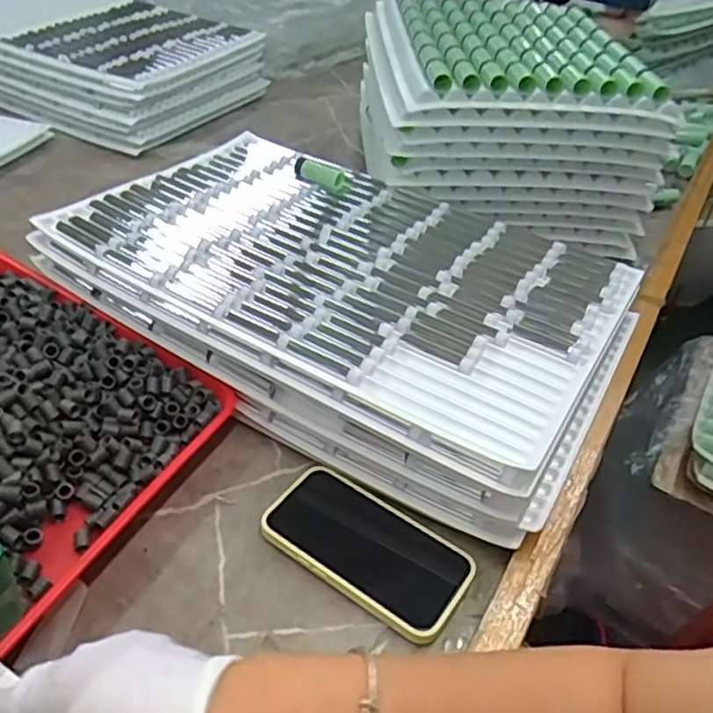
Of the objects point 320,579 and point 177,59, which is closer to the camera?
point 320,579

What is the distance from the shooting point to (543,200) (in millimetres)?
774

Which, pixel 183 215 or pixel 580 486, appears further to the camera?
pixel 183 215

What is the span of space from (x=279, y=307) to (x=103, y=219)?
21.0 centimetres

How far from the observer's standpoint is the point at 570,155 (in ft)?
2.419

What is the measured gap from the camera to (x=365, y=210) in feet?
2.310

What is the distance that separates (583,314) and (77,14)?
3.376 feet

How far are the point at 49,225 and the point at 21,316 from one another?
0.315ft

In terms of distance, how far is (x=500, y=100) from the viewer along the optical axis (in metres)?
0.693

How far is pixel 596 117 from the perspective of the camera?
0.712 meters

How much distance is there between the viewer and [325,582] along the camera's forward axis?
1.545 feet

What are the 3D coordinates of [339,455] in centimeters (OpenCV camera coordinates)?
(-1.4, 7.9, 53.2)

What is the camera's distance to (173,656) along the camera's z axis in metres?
0.318

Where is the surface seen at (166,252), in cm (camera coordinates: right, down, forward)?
(-17.0, -9.3, 59.9)

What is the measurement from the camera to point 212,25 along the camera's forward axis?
1.141m

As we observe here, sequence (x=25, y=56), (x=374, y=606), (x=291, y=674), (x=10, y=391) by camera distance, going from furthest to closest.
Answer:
(x=25, y=56) > (x=10, y=391) > (x=374, y=606) > (x=291, y=674)

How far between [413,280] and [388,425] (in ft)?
0.587

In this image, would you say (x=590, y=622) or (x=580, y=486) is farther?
(x=590, y=622)

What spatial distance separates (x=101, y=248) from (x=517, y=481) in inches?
16.15

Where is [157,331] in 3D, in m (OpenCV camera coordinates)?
(-0.173, -0.022, 0.583)

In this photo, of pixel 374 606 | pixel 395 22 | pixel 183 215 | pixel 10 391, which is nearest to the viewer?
pixel 374 606

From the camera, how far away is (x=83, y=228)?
61.6cm

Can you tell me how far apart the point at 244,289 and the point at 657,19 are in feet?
3.552
